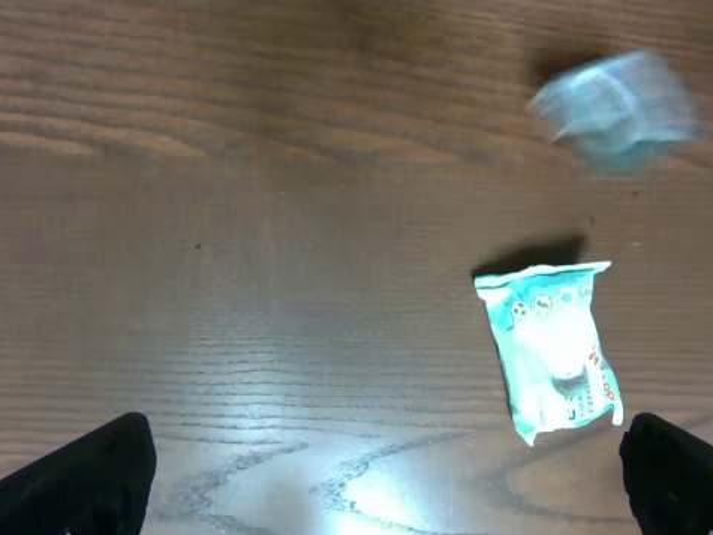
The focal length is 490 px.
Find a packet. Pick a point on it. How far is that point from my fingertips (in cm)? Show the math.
Where the fingertips would meet: pixel (379, 443), depth ≈ 9.5 cm
Packet: pixel (562, 381), depth ≈ 31.9 cm
Forward = object depth − fingertip depth = 31.9 − 9.5 = 22.4 cm
Right of the fingertips ≈ 11.8 cm
Down from the fingertips ≈ 3.9 cm
Total distance = √(forward² + right² + down²) = √(22.4² + 11.8² + 3.9²) = 25.6 cm
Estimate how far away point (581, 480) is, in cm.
34.9
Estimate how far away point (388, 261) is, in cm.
31.8
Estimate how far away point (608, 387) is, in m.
0.323
